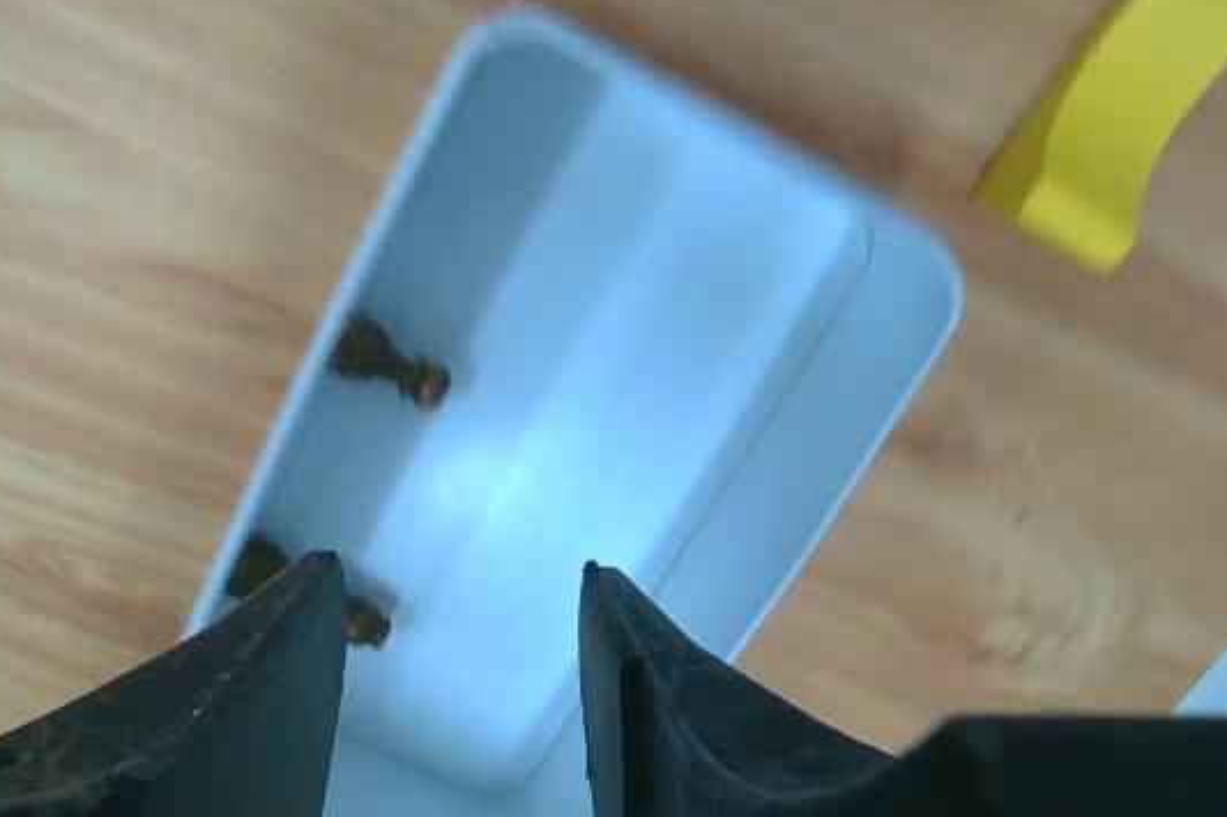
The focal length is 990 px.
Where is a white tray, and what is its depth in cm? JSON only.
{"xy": [687, 307], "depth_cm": 23.3}
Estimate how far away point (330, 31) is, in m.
0.216
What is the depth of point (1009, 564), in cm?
25.3
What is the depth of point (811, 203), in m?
0.222
